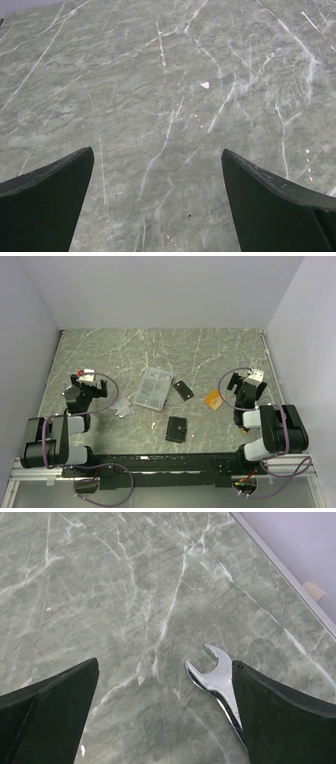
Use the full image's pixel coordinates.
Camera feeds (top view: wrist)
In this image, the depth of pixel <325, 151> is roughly 23.0 cm.
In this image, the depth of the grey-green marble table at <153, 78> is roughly 30.5 cm.
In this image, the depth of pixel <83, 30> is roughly 37.6 cm.
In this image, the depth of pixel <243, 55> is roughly 31.2 cm.
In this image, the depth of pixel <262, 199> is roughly 8.7 cm.
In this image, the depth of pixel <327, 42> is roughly 31.1 cm.
